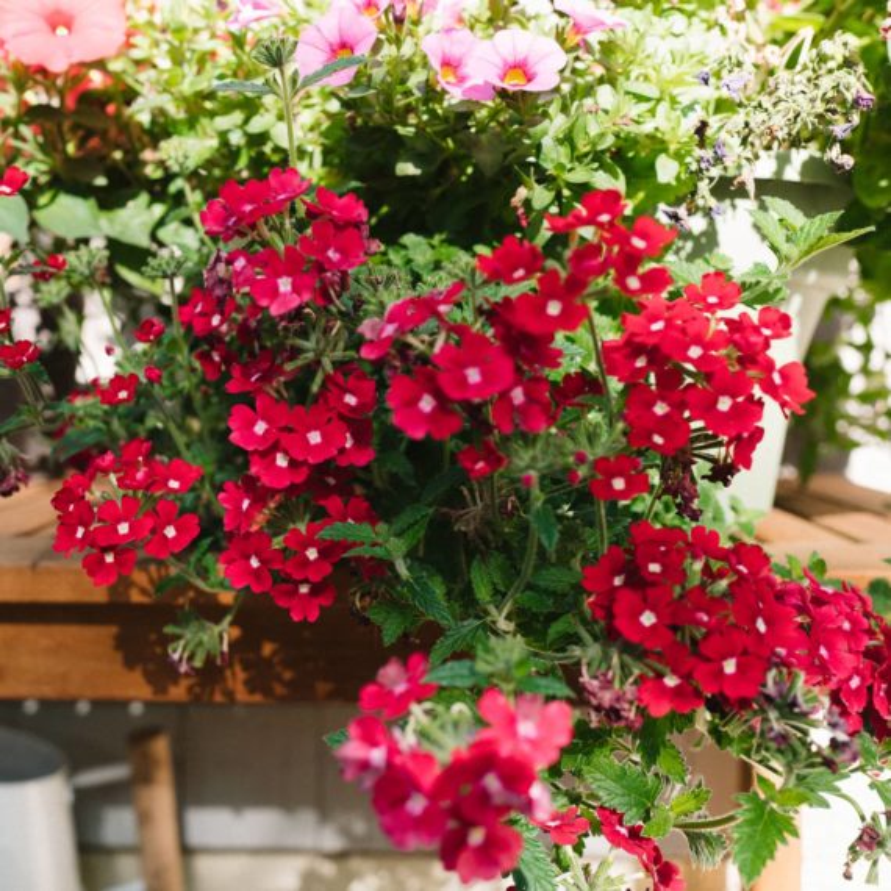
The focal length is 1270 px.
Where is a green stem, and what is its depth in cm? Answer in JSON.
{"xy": [601, 368], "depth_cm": 42.2}
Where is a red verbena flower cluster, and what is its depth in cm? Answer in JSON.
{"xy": [458, 772], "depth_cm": 33.8}
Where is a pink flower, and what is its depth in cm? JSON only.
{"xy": [519, 61], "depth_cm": 49.8}
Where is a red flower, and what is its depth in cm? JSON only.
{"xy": [526, 726], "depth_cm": 35.2}
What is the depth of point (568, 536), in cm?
48.2
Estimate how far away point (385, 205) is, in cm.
58.7
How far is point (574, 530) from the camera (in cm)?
48.4
